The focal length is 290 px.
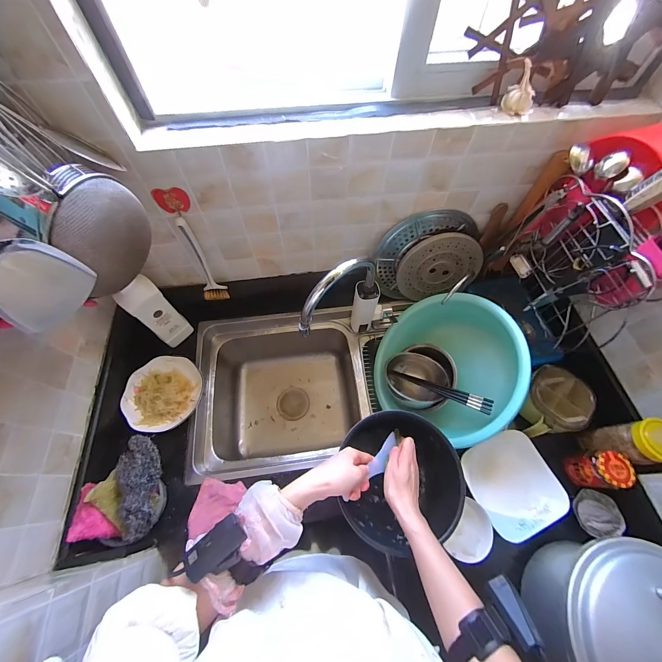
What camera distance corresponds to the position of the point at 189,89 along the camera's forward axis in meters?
0.55

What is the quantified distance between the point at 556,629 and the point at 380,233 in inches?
30.47

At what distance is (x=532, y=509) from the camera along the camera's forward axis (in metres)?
0.62

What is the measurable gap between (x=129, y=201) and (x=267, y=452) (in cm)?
74.3

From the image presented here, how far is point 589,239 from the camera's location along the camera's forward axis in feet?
1.74

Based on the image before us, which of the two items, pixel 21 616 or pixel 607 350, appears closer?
pixel 21 616

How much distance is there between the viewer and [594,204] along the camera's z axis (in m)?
0.51

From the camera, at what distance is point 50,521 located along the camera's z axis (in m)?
0.51

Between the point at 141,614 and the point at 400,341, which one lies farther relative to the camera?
the point at 400,341

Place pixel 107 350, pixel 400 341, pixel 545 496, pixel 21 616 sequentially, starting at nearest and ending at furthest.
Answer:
pixel 21 616, pixel 545 496, pixel 107 350, pixel 400 341

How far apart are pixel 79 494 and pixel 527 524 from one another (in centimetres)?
91.8

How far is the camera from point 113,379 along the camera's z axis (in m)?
0.69

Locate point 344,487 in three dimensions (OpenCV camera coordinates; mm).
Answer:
(20, 237, 437)

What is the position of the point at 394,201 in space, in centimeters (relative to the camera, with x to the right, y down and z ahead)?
(13.9, -28.1, 62.9)

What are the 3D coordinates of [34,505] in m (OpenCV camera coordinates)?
(-0.498, 0.292, 0.485)

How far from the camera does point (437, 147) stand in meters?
0.53

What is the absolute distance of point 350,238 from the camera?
2.351 ft

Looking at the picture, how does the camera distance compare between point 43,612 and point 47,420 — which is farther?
point 47,420

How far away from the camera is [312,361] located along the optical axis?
40.37 inches

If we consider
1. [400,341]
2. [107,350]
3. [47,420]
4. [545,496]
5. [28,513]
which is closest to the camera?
[28,513]

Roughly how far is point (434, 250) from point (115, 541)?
0.94 m

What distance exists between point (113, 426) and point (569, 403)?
1.06m

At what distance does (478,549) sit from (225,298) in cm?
79.9
